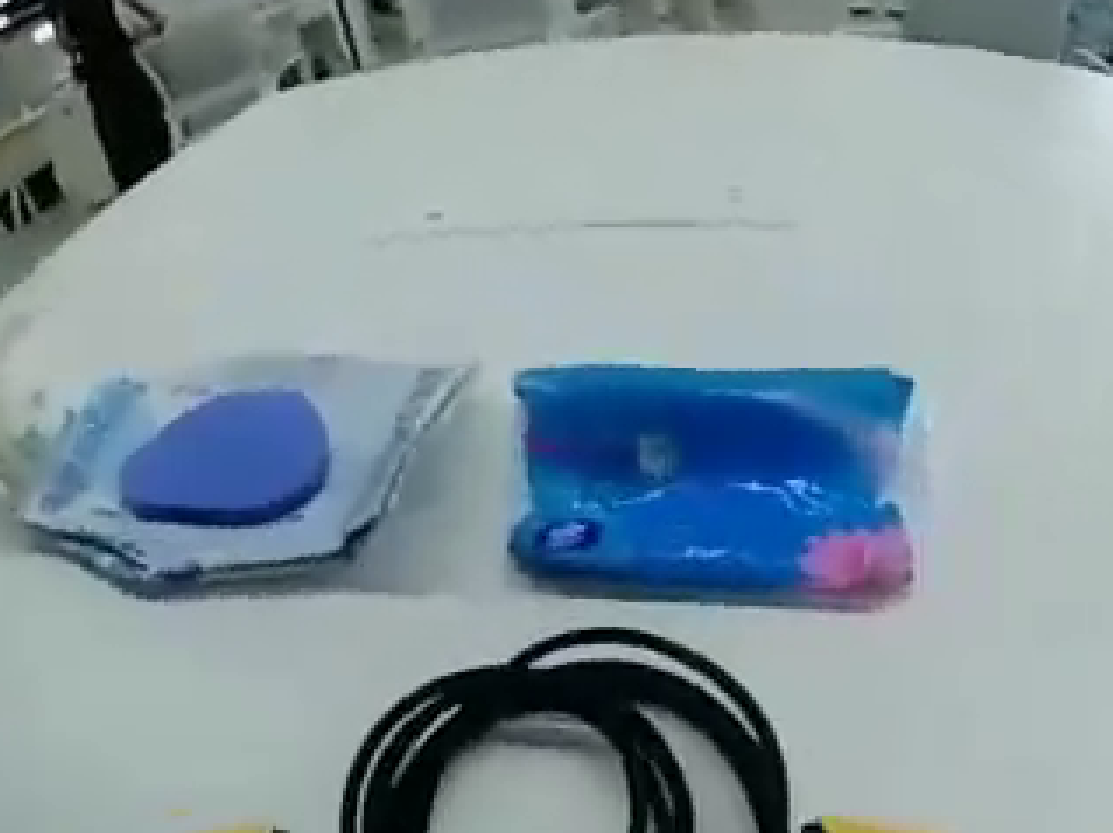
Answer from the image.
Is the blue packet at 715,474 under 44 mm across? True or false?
false
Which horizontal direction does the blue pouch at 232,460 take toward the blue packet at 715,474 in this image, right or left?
right
